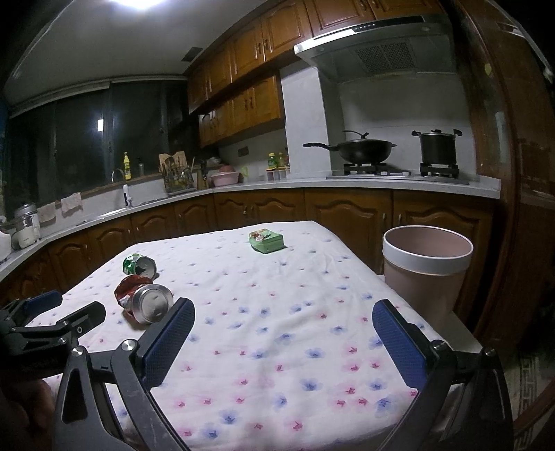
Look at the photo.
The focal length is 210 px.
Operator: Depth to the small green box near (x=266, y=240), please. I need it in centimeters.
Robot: From the lens, the small green box near (x=266, y=240) is about 46.6 centimeters away.
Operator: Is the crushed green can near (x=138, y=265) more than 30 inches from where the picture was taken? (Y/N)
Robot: N
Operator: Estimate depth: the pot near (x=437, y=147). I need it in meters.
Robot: The pot near (x=437, y=147) lies at roughly 0.763 meters from the camera.
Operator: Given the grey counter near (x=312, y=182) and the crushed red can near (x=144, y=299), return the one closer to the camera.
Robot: Depth-wise, of the grey counter near (x=312, y=182) and the crushed red can near (x=144, y=299), the nearer is the crushed red can.
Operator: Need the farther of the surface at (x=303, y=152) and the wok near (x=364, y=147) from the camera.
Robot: Of the surface at (x=303, y=152) and the wok near (x=364, y=147), the one with the larger depth is the surface at (x=303, y=152).
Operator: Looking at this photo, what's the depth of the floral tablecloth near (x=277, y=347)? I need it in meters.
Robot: The floral tablecloth near (x=277, y=347) sits 0.199 meters from the camera.
